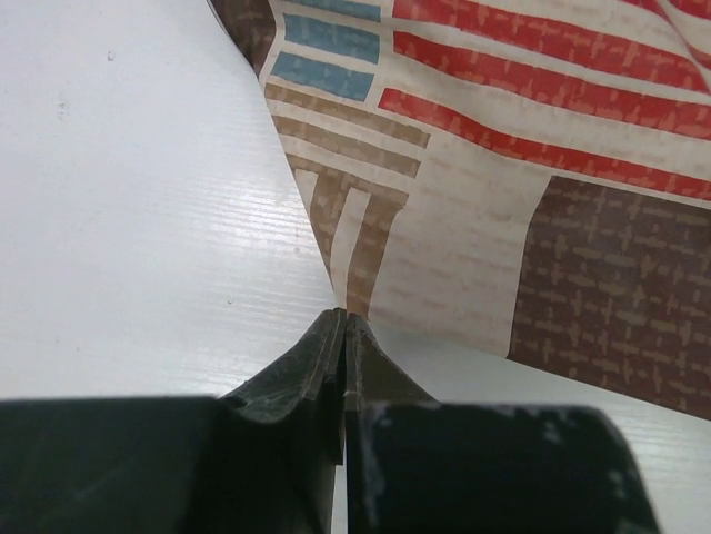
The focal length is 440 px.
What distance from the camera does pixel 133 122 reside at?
210mm

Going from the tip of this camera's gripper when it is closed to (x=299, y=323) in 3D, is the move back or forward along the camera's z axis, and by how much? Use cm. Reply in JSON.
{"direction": "forward", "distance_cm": 5.8}

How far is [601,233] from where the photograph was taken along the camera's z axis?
0.188 metres

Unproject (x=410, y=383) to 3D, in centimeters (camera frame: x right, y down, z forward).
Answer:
(1.3, 2.0, 8.7)

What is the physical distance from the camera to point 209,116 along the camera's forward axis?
0.677ft

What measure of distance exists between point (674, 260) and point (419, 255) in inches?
4.38

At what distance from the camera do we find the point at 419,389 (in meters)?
0.081

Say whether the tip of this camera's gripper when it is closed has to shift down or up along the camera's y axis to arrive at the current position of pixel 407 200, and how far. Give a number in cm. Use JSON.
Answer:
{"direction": "up", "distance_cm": 5.2}

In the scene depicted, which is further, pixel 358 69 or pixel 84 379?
pixel 84 379

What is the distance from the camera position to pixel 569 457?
0.101 ft

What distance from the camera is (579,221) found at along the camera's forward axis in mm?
189

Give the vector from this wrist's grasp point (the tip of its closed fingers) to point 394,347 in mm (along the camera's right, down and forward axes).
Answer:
(27, 15, 54)

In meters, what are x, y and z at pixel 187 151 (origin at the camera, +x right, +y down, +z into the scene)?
(-0.076, -0.062, 0.208)

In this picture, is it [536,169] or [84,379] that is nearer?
[536,169]

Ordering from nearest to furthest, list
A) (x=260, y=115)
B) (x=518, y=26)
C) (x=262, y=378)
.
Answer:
(x=262, y=378) < (x=518, y=26) < (x=260, y=115)

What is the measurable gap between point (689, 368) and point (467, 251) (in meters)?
0.109

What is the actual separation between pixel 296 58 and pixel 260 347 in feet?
0.438

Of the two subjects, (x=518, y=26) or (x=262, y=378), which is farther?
(x=518, y=26)

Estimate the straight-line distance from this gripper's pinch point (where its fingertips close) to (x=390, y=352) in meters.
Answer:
0.063

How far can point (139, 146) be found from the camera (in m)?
0.210

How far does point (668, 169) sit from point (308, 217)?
161 mm

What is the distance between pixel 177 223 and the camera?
0.210 meters

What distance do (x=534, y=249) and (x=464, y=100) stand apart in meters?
0.073

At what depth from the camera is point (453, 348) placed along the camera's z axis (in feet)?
0.662

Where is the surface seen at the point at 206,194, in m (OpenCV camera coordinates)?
(-0.067, -0.042, 0.208)

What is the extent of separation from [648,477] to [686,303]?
8.3 centimetres

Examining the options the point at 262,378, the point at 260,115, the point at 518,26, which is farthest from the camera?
the point at 260,115
